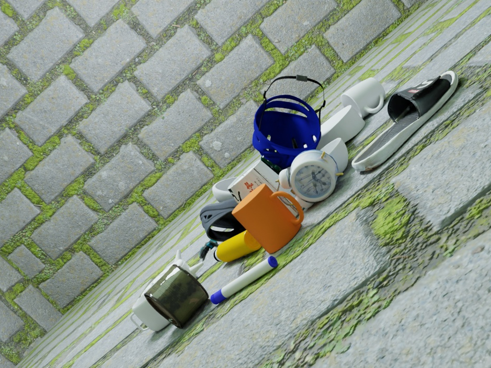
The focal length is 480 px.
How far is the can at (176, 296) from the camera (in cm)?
86.1
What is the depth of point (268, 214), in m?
0.784
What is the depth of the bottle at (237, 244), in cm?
95.8
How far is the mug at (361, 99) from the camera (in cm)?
121.0
